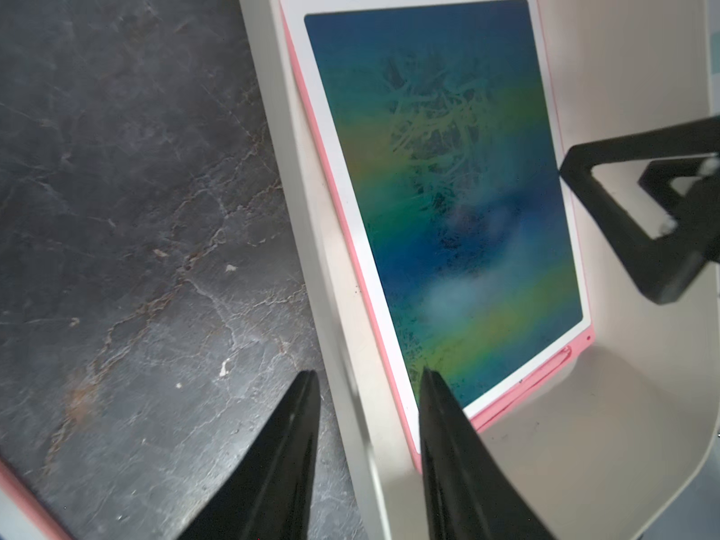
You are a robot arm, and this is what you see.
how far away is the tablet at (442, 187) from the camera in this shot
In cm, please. Maybe 17.9 centimetres.
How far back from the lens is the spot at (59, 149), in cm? Roughly 12.6 centimetres from the viewpoint.
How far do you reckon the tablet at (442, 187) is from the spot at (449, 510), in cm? Around 15.0 centimetres, point to point.
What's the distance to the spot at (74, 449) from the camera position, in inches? Estimated at 4.9 inches.
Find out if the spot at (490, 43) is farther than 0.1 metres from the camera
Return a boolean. true
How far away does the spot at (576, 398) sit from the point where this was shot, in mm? Depth: 219 millimetres.
